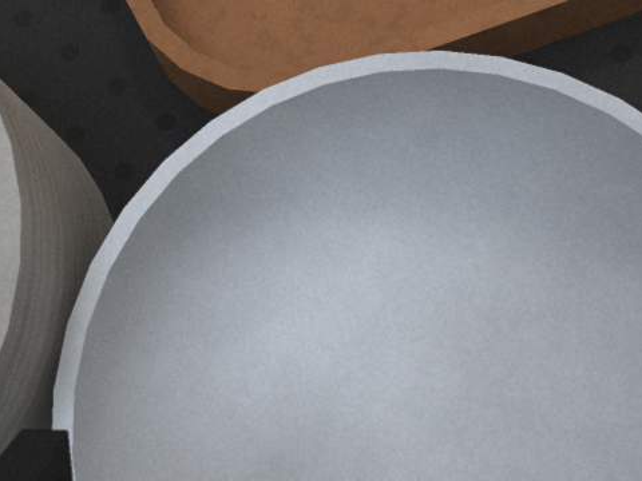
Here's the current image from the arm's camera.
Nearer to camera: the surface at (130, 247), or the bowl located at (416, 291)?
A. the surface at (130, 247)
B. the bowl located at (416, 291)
A. the surface at (130, 247)
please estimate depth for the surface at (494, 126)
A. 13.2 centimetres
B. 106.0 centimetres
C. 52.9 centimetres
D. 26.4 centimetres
A. 13.2 centimetres
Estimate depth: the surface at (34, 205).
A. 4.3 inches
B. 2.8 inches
A. 4.3 inches
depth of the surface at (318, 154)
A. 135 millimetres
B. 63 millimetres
A. 135 millimetres
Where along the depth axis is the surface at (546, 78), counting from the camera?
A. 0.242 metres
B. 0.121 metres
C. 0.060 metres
B. 0.121 metres
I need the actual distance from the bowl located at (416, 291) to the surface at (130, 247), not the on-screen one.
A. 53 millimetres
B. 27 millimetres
A. 53 millimetres
